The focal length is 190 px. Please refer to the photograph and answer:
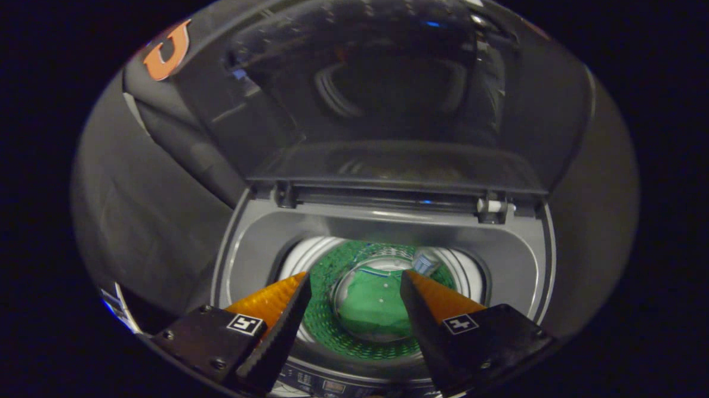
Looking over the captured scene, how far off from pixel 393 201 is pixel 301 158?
108 millimetres

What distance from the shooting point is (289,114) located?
15.9 cm

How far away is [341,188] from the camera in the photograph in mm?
196

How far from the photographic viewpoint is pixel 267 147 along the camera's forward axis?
0.649ft

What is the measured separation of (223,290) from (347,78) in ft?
0.95

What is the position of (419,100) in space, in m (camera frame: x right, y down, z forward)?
(0.048, -0.085, 0.119)

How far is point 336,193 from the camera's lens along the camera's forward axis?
0.20m

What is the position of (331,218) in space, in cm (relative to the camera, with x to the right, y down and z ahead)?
(-2.3, 2.3, 19.3)

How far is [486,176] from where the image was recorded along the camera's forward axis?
0.463ft

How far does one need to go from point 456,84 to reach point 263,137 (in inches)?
7.70

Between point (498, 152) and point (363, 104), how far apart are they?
0.12 m

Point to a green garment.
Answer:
[372,308]

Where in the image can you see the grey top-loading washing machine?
(511, 257)

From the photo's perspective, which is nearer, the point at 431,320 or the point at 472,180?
the point at 431,320

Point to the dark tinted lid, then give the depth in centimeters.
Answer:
[388,96], 12.6 centimeters

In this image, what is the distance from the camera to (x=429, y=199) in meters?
0.17

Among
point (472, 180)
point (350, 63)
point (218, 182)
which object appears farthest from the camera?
point (218, 182)

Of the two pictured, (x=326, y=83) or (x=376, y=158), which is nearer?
(x=326, y=83)

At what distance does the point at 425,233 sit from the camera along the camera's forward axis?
17.5cm

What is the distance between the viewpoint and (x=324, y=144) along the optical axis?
0.18m
